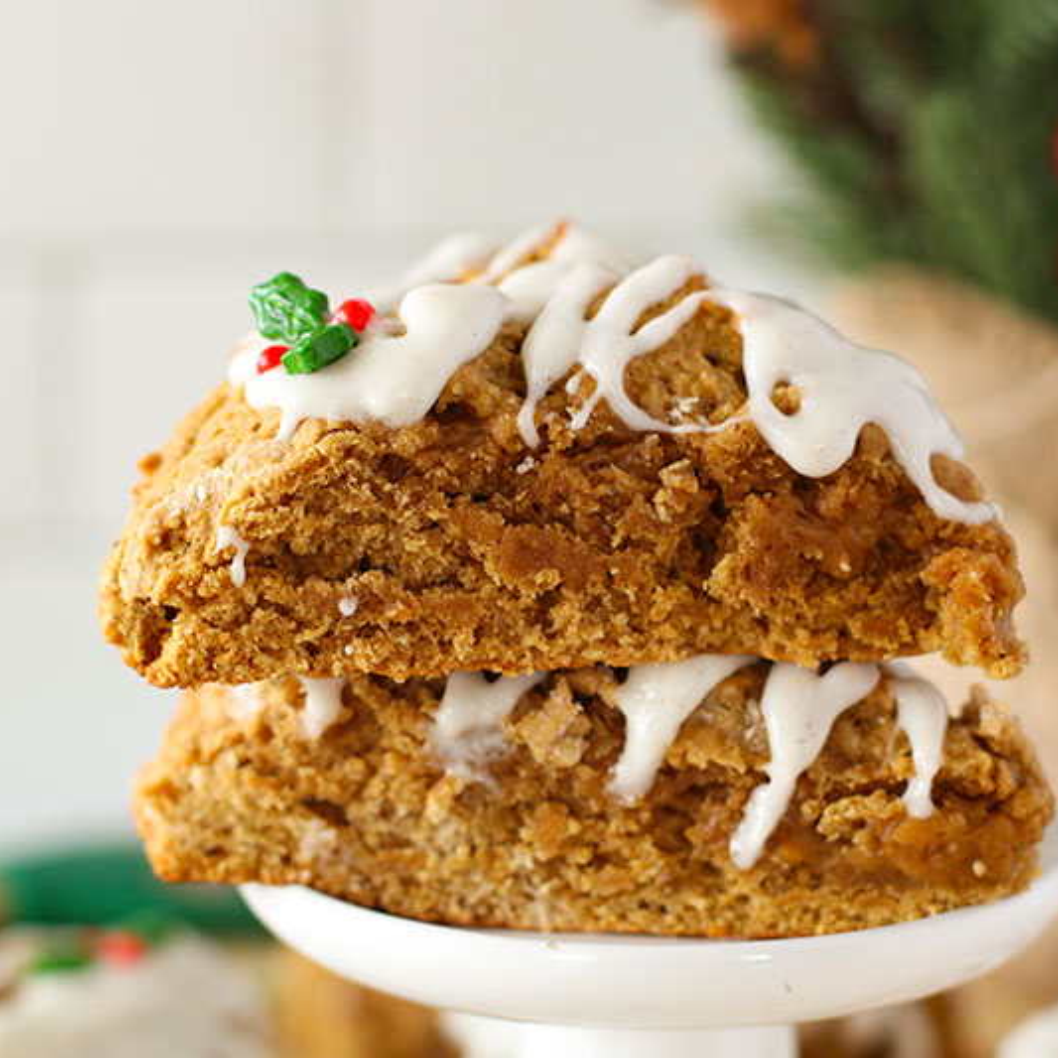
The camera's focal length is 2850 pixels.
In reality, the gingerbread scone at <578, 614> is one hundred millimetres wide.
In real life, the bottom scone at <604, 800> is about one hundred four millimetres long.
